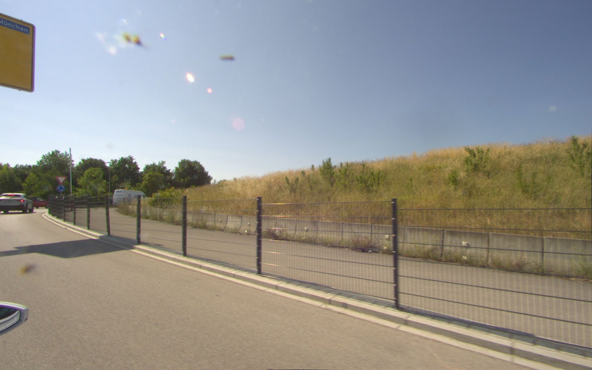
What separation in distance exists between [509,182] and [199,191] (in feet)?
78.7

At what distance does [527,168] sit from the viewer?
1457cm

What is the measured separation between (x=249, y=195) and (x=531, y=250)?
1470 cm

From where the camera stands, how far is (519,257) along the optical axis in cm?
678

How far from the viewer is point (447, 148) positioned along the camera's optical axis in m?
20.7

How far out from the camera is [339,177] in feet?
61.0

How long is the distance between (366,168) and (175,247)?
45.3 feet

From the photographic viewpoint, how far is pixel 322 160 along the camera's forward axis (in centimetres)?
2070

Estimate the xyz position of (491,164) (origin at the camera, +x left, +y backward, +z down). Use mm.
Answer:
(-10179, -15803, -1335)

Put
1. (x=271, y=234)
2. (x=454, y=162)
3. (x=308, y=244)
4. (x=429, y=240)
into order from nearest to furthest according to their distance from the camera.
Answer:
1. (x=429, y=240)
2. (x=308, y=244)
3. (x=271, y=234)
4. (x=454, y=162)

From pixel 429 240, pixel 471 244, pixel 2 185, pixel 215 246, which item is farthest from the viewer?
pixel 2 185

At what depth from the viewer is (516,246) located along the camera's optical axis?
6912mm

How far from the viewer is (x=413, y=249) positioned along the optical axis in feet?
26.6

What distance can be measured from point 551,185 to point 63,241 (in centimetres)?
1783

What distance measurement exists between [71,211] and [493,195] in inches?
744

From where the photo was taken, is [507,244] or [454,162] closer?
[507,244]

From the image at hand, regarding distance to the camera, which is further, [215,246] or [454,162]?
[454,162]

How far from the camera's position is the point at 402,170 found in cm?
1816

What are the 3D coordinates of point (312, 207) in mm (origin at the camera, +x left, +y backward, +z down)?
(-884, -16558, 878)

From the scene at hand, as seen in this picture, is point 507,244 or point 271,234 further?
point 271,234

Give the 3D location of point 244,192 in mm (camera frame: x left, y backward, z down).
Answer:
(3576, -20716, 142)

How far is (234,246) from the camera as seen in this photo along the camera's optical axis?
9202 millimetres

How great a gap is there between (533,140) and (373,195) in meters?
9.56
